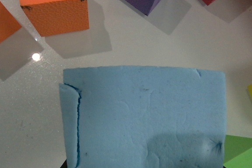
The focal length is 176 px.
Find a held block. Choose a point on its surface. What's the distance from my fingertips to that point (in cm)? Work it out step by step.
Where the fingertips would meet: pixel (127, 124), depth ≈ 10.2 cm
Held block: pixel (146, 124), depth ≈ 6.0 cm
Ahead = object depth − fingertip depth = 6.0 − 10.2 = -4.2 cm
Right of the fingertips ≈ 0.3 cm
Down from the fingertips ≈ -0.9 cm
Total distance = √(ahead² + right² + down²) = √((-4.2)² + 0.3² + (-0.9)²) = 4.3 cm
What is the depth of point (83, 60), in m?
0.212
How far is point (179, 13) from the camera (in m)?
0.235
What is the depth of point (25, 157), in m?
0.190
